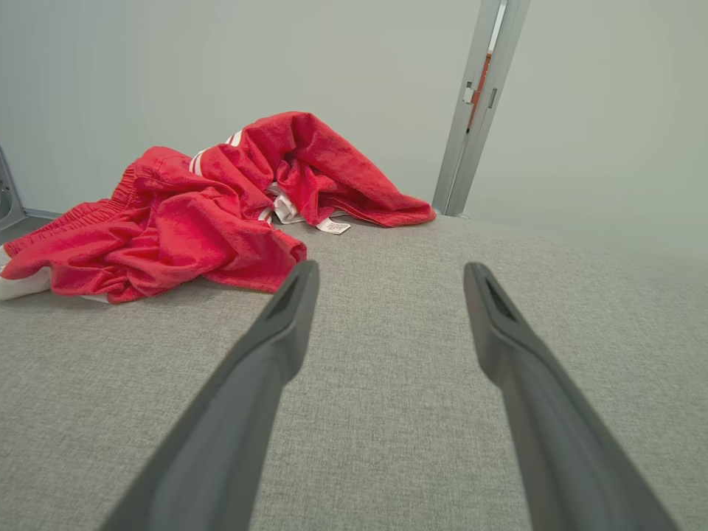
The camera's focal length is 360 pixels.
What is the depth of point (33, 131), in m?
0.73
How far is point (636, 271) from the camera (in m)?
0.42
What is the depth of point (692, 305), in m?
0.37
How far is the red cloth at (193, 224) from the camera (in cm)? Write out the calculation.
True span ~ 31.9 cm
Opposite edges: (1, 275), (383, 174)
Span in the image = sqrt((383 - 1)**2 + (275 - 174)**2) = 395 px
Distance from the camera = focal length * true span / span in the image = 360 * 31.9 / 395 = 29.1 cm
